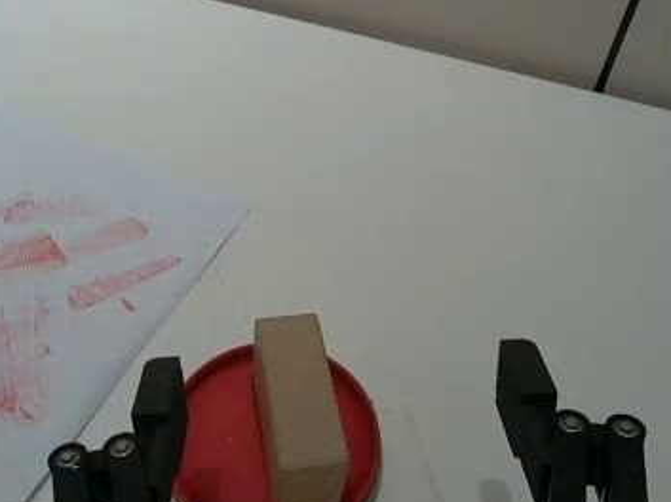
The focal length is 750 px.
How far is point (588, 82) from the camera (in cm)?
40.7
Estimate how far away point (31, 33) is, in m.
0.374
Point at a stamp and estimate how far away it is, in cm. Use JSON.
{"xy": [297, 413], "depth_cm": 18.6}
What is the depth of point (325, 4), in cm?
41.9
